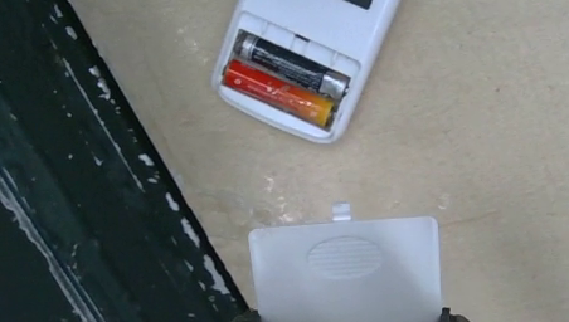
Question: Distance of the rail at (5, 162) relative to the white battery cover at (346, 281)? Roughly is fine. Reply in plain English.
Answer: Roughly 18cm in a straight line.

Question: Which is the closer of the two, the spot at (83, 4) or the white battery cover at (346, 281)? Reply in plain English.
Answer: The white battery cover at (346, 281), by the look of it.

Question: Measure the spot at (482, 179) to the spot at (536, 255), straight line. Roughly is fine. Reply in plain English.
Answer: I get 4cm.

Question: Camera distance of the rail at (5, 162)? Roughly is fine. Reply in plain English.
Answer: Depth: 25cm.

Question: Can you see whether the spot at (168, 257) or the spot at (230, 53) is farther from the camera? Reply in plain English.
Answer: the spot at (168, 257)

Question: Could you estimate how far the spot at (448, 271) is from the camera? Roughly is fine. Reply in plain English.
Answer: Its depth is about 22cm.

